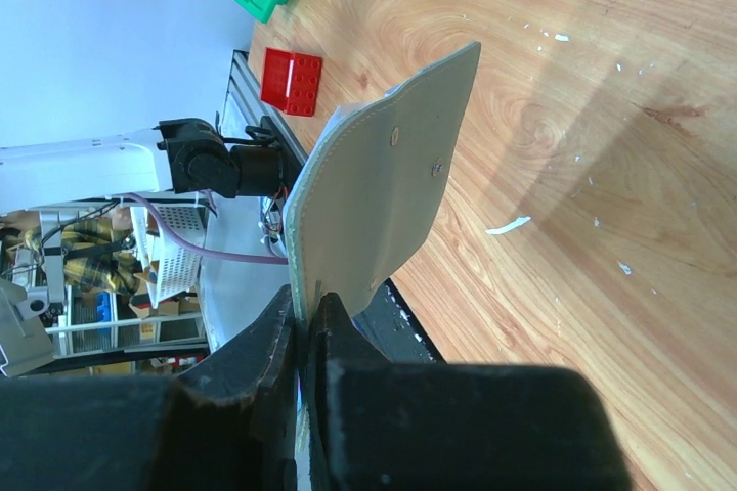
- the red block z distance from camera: 46 cm
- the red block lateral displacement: 3 cm left
